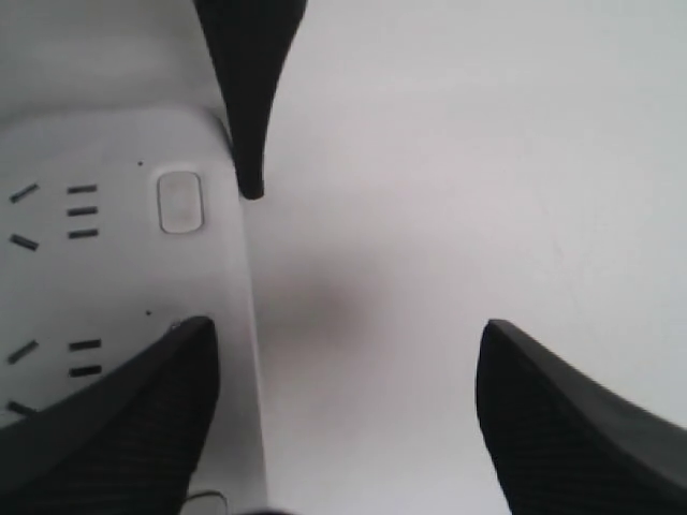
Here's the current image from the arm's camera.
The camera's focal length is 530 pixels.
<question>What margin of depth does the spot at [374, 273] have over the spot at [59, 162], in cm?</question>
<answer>Roughly 3.0 centimetres</answer>
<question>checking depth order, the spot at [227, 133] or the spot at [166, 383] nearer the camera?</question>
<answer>The spot at [166, 383]</answer>
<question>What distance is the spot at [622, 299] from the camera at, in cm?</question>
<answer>Roughly 18.3 centimetres</answer>
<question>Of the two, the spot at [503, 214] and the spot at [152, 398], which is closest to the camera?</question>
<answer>The spot at [152, 398]</answer>
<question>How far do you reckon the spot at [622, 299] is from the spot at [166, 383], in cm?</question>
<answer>Roughly 15.7 centimetres</answer>
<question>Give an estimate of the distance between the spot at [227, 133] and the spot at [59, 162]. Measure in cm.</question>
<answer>Roughly 4.5 centimetres</answer>
